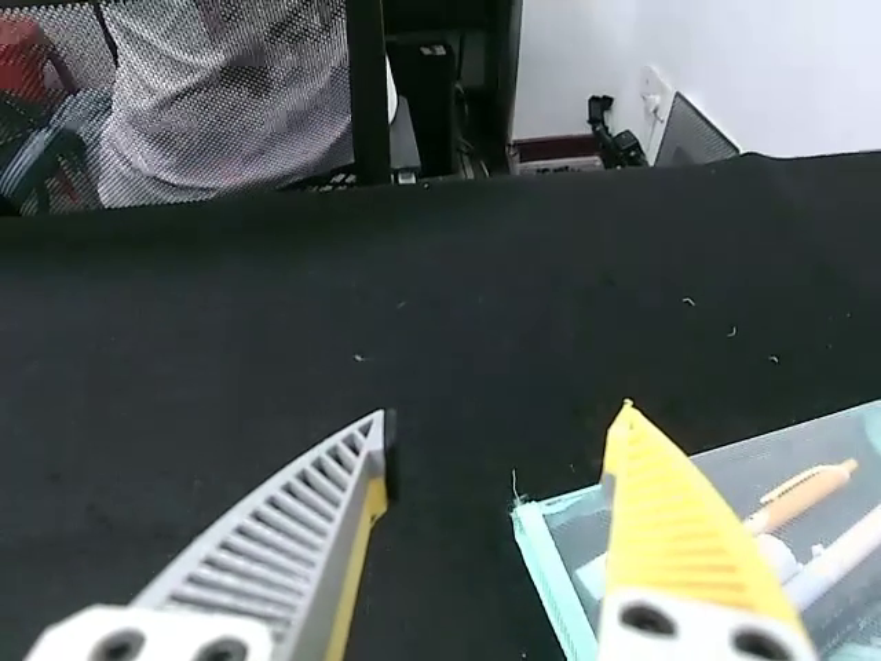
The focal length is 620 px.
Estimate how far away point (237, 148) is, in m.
0.656
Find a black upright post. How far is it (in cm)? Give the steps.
Location: (365, 83)
Endpoints: (351, 92), (385, 91)
Apparent span = sqrt((385 - 351)^2 + (92 - 91)^2) = 34 px
Real span ≈ 3.3 cm
Distance = focal length * real span / apparent span = 620 * 3.3 / 34 = 60.2 cm
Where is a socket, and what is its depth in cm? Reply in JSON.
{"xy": [647, 94], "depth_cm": 155.3}
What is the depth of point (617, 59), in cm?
168.6
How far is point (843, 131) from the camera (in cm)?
94.6
